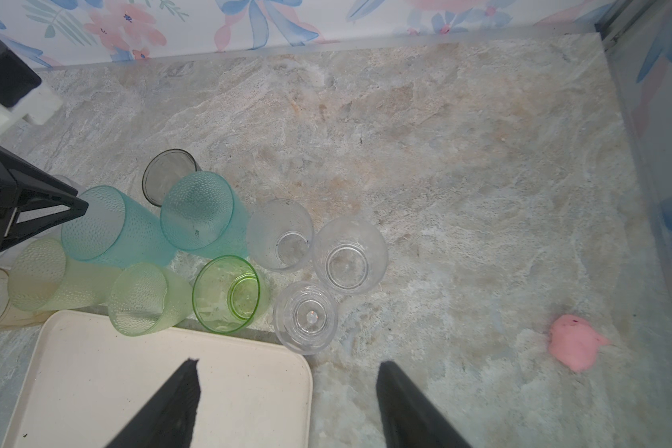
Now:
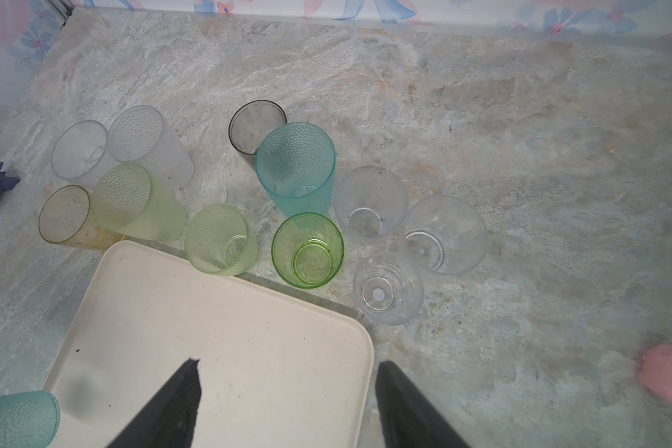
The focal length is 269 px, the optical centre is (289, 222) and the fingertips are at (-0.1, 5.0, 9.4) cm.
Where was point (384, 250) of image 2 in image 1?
[312, 272]
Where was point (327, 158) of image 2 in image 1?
[227, 201]
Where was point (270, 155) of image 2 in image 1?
[176, 207]
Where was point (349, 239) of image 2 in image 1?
[277, 268]
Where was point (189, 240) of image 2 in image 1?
[114, 303]
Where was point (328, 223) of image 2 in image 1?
[244, 262]
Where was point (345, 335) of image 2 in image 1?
[285, 364]
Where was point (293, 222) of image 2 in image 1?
[214, 266]
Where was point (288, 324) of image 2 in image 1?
[230, 364]
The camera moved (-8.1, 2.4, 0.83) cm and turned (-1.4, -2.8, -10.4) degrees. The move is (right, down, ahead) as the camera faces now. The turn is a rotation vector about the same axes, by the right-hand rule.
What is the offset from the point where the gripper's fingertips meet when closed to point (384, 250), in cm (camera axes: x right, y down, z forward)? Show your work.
Match in image 1: (312, 272)
Lens distortion: small
With the camera's turn undone = (312, 272) rotated by (1.4, 2.8, 10.4) degrees = (316, 270)
Shift in x = 316 - 384 = -68 px
Pixels from centre = 316 - 289 = 27 px
Depth = (focal length * move right - pixels from centre * move ahead) / shift = (269 * (-8.1) - 27 * 0.83) / (-68) = (-2178.9 - 22.41) / (-68) = -2201.31 / (-68) = 32.4 cm
Right of the camera = (x - centre x) * depth / focal length = (384 - 289) * 32.4 / 269 = 11.4 cm
Down from the camera = (y - centre y) * depth / focal length = (250 - 222) * 32.4 / 269 = 3.4 cm
Offset = (right, down, depth) - fingertips = (11.4, 3.4, 32.4) - (-0.1, 5.0, 9.4) = (11.5, -1.6, 23.0) cm
Between the fingers? no
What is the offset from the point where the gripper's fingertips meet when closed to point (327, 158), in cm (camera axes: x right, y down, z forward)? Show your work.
Match in image 1: (227, 201)
Lens distortion: small
With the camera's turn undone = (227, 201) rotated by (1.4, 2.8, 10.4) degrees = (246, 185)
Shift in x = 246 - 327 = -81 px
Pixels from centre = 246 - 289 = -43 px
Depth = (focal length * move right - pixels from centre * move ahead) / shift = (269 * (-8.1) - (-43) * 0.83) / (-81) = (-2178.9 - (-35.69)) / (-81) = -2143.21 / (-81) = 26.5 cm
Right of the camera ~ 3.8 cm
Down from the camera ~ -5.9 cm
Offset = (right, down, depth) - fingertips = (3.8, -5.9, 26.5) - (-0.1, 5.0, 9.4) = (3.9, -10.9, 17.1) cm
Between the fingers? no
